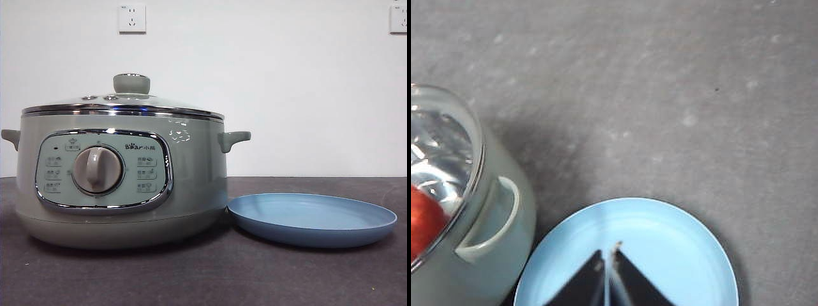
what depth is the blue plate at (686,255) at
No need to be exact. 394mm from the camera.
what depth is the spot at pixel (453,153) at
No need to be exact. 451mm from the camera.
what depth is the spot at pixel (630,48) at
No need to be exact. 608mm from the camera.
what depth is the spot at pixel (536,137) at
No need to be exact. 545mm from the camera.
